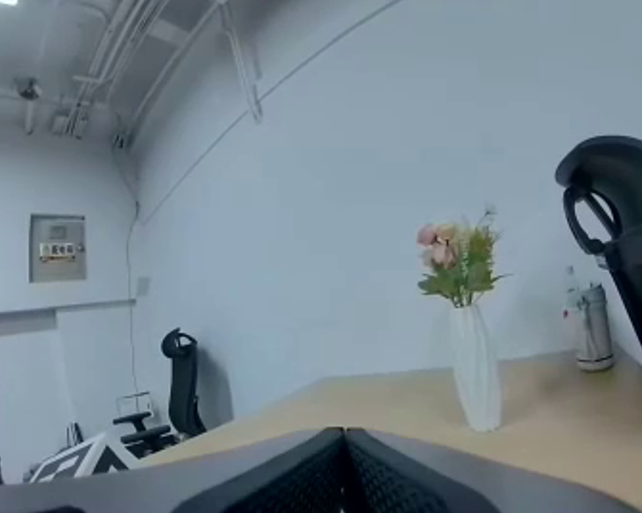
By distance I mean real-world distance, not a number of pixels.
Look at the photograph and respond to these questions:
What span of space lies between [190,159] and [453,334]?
1958 millimetres

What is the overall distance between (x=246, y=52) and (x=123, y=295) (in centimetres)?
204.2

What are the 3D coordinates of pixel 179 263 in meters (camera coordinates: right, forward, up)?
(-0.983, 1.928, -0.033)

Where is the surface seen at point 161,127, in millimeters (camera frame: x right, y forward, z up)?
(-1304, 2177, 1070)

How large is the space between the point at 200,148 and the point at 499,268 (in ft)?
5.934

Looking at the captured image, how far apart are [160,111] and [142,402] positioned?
241.7cm

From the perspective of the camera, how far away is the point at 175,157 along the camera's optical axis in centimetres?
200.2

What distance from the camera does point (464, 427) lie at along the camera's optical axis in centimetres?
40.9

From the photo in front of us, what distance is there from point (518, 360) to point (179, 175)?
2200 mm

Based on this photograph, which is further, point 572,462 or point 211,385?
point 211,385

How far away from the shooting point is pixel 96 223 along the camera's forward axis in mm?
2204

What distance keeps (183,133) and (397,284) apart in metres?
1.878

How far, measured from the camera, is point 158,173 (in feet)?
7.194

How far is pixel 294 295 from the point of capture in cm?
123.9

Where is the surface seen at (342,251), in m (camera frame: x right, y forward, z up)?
(0.079, 1.089, 0.019)

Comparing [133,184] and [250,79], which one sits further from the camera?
[133,184]

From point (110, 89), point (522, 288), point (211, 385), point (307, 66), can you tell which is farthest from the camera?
point (110, 89)

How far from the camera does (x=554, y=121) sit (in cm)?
64.8

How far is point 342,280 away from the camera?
3.561ft

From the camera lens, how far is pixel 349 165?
108.0cm

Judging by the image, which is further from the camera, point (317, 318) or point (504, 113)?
point (317, 318)

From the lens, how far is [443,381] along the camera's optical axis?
2.269ft

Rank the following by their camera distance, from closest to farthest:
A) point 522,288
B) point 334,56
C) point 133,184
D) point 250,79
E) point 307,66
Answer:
1. point 522,288
2. point 334,56
3. point 307,66
4. point 250,79
5. point 133,184
